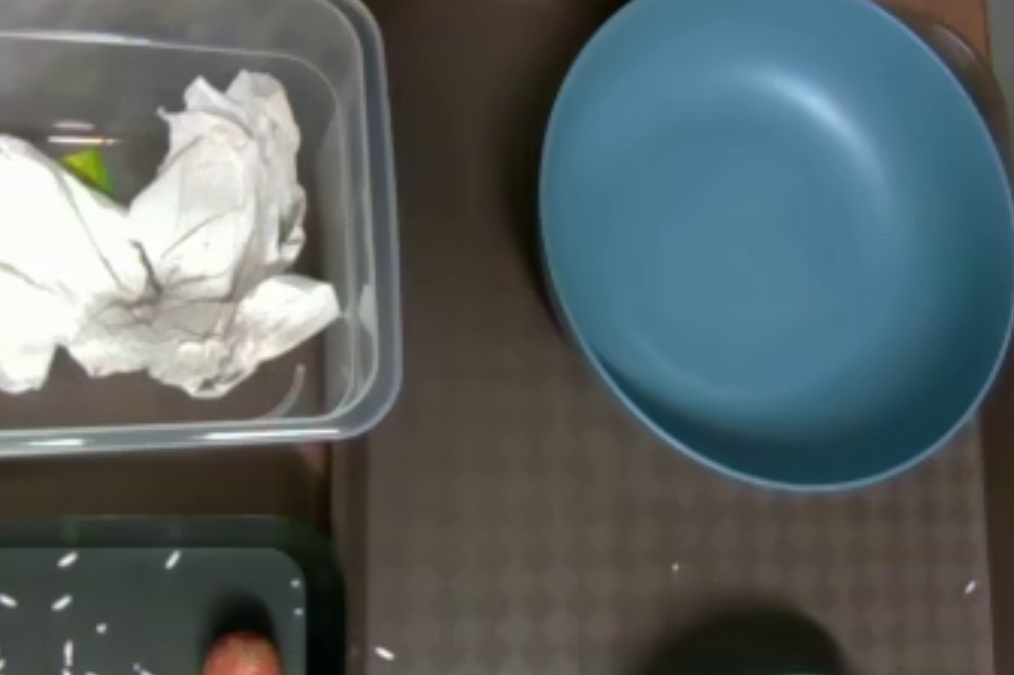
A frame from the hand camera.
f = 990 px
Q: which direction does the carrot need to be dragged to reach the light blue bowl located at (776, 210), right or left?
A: Right
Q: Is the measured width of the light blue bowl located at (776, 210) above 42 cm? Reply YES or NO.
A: NO
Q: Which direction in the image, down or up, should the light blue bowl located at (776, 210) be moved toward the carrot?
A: Down
